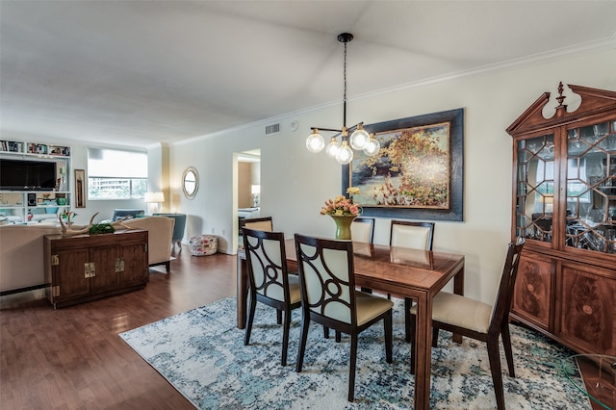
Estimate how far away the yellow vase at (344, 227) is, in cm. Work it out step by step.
Edge pixels: (330, 216), (356, 217)
Real span: about 22.0 cm
Span in the image = sqrt((356 - 330)^2 + (217 - 216)^2) = 26 px
Focal length: about 290 px
Distance = focal length * real span / span in the image = 290 * 22.0 / 26 = 245.4 cm
